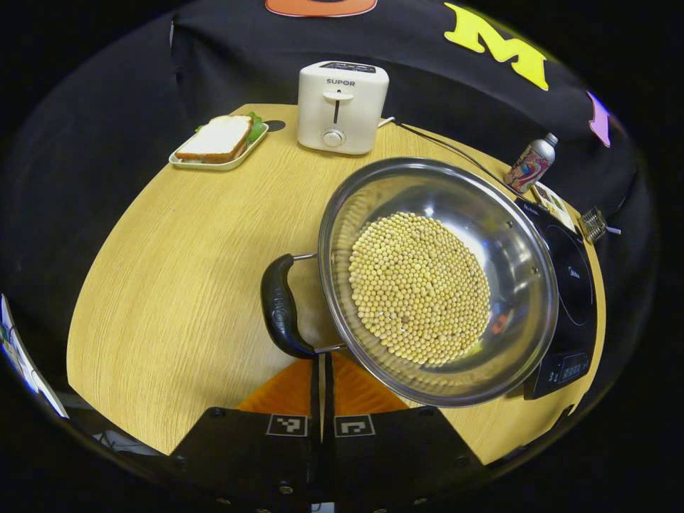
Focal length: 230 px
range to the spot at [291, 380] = 107 millimetres.
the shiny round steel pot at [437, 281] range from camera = 227 millimetres.
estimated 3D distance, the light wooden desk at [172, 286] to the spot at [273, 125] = 357 millimetres.
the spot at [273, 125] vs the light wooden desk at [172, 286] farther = The spot at [273, 125].
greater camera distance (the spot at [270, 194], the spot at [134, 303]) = The spot at [270, 194].
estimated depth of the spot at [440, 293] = 220 millimetres.
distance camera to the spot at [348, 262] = 220 millimetres.
